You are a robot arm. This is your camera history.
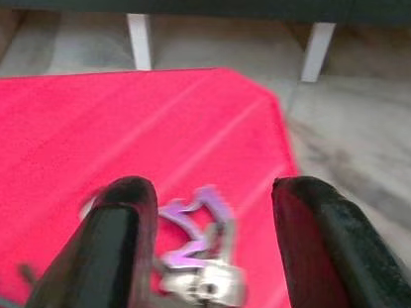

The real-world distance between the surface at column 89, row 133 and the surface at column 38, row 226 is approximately 8 cm.
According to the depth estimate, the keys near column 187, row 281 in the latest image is 21 cm from the camera.
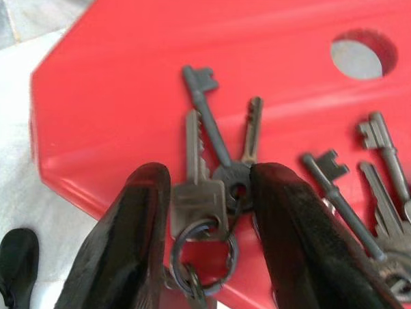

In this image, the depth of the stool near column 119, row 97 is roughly 13 cm.
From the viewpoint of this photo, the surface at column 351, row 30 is 15 cm away.
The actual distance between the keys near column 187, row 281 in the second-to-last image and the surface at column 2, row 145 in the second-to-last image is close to 17 cm.
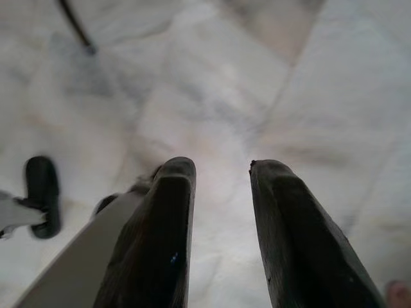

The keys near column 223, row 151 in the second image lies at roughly 12 cm from the camera.
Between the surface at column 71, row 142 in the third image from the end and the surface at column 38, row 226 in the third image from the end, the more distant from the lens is the surface at column 71, row 142 in the third image from the end.
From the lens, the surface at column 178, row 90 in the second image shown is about 13 cm away.
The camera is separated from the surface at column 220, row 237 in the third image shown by 66 cm.
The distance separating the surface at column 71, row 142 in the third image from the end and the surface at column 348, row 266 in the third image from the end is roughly 25 cm.
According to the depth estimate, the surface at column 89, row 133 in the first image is 29 cm from the camera.
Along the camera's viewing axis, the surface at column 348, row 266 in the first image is 6 cm out.
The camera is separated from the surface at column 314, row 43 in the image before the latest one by 14 cm.
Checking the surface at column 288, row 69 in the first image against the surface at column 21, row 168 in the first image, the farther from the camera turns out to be the surface at column 288, row 69 in the first image.
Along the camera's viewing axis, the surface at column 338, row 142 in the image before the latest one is 12 cm out.
